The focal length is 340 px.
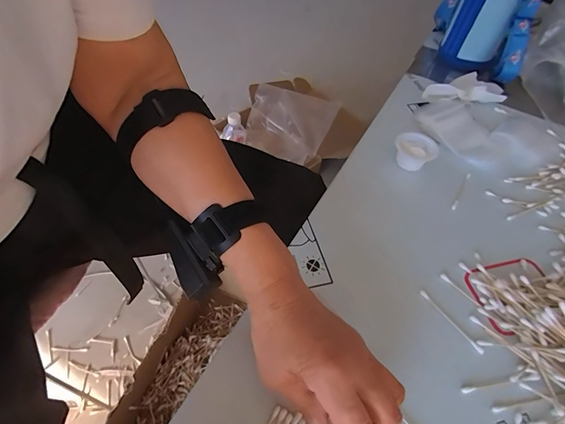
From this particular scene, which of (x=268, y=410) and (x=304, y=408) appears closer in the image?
(x=304, y=408)

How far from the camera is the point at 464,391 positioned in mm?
292

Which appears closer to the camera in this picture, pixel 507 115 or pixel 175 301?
pixel 507 115

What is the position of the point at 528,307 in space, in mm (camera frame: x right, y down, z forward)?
(233, 91, 326)

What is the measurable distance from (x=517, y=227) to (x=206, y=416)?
391 mm

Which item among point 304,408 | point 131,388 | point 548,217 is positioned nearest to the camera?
point 304,408

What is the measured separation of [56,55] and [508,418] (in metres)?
0.42

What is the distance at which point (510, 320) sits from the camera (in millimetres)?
325

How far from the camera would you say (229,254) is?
0.27 metres

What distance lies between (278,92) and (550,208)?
0.83 m

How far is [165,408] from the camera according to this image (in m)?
0.60

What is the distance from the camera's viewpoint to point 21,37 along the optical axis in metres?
0.17

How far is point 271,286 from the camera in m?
0.25

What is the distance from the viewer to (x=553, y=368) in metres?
0.30

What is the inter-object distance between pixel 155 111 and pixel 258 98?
89.1cm

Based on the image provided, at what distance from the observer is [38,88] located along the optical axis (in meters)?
0.19

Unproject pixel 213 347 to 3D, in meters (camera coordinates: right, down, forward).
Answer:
(-0.136, 0.265, 0.668)

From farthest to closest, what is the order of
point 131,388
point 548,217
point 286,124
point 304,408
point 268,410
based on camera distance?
point 286,124
point 131,388
point 548,217
point 268,410
point 304,408

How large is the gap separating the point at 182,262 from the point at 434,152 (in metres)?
0.34

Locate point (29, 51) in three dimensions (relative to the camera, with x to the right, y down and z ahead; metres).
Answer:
(-0.131, -0.083, 0.175)

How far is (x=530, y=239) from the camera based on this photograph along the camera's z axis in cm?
39.3

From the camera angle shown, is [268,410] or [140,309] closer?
[268,410]

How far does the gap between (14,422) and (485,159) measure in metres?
0.54
